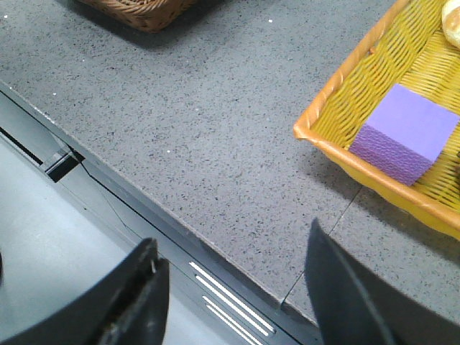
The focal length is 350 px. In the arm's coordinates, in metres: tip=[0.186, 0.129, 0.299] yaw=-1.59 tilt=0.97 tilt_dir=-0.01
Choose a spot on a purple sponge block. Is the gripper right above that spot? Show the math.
Purple sponge block: at (401, 139)
Going straight down, the gripper lands: below the image
Gap right in the image ≈ 0.129 m
Gap up in the image ≈ 0.136 m
Image right, in the arm's axes = (cos(yaw), sin(yaw)) = (cos(-1.59), sin(-1.59)) = (-0.019, -1.000)
Image up, in the arm's axes = (-sin(yaw), cos(yaw)) = (1.000, -0.019)
Move = gap right × image right + gap up × image up = 0.129 × (-0.019, -1.000) + 0.136 × (1.000, -0.019) = (0.134, -0.132) m
New position = tip + move = (0.186, 0.129) + (0.134, -0.132) = (0.320, -0.003) m
Distance to move = √(0.134² + (-0.132)²) = 0.188 m
Lined up (within 0.02 m)? 0.188 ≥ 0.02, so no
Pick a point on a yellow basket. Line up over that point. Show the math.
Yellow basket: at (406, 50)
Going straight down, the gripper lands: below the image
Gap right in the image ≈ 0.194 m
Gap up in the image ≈ 0.295 m
Image right, in the arm's axes = (cos(yaw), sin(yaw)) = (cos(-1.59), sin(-1.59)) = (-0.019, -1.000)
Image up, in the arm's axes = (-sin(yaw), cos(yaw)) = (1.000, -0.019)
Move = gap right × image right + gap up × image up = 0.194 × (-0.019, -1.000) + 0.295 × (1.000, -0.019) = (0.291, -0.200) m
New position = tip + move = (0.186, 0.129) + (0.291, -0.200) = (0.477, -0.071) m
Distance to move = √(0.291² + (-0.200)²) = 0.353 m
Lined up before moving (within 0.02 m)? 0.353 ≥ 0.02, so no
